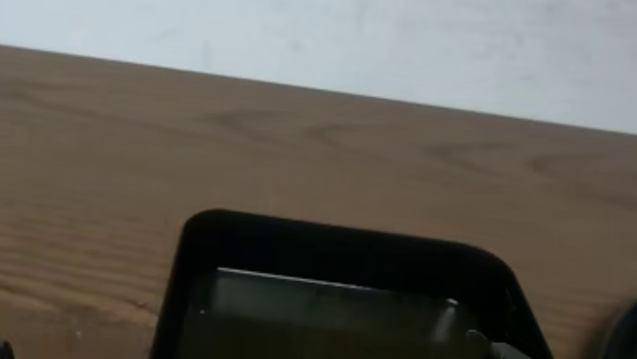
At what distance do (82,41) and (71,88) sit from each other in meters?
0.078

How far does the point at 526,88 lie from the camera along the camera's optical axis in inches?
24.62

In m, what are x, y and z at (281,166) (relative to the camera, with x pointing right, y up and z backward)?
(-0.031, 0.010, -0.471)

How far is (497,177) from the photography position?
1.725ft

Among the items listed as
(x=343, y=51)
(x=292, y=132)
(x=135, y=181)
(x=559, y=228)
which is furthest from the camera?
(x=343, y=51)

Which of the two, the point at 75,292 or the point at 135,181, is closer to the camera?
the point at 75,292

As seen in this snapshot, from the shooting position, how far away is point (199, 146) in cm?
47.2

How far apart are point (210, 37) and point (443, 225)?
0.292m

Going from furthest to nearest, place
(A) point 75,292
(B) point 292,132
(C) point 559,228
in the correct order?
1. (B) point 292,132
2. (C) point 559,228
3. (A) point 75,292

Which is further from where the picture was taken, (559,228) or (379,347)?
(559,228)

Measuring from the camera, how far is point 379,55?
59.6cm

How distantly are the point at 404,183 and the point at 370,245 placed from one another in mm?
146

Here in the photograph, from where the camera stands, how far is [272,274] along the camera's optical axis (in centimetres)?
35.7

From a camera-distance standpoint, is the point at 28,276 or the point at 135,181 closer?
the point at 28,276

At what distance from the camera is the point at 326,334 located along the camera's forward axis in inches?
12.91

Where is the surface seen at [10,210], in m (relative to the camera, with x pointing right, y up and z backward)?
(-0.199, -0.020, -0.360)

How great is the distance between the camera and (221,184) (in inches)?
17.01

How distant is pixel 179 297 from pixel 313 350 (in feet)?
0.252

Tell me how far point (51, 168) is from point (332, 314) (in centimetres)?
22.6

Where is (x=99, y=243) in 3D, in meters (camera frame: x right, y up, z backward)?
(-0.136, -0.039, -0.353)

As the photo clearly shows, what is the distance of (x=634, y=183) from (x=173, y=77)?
0.437 metres

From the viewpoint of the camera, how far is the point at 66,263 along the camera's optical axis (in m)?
0.332

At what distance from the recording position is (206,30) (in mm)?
570
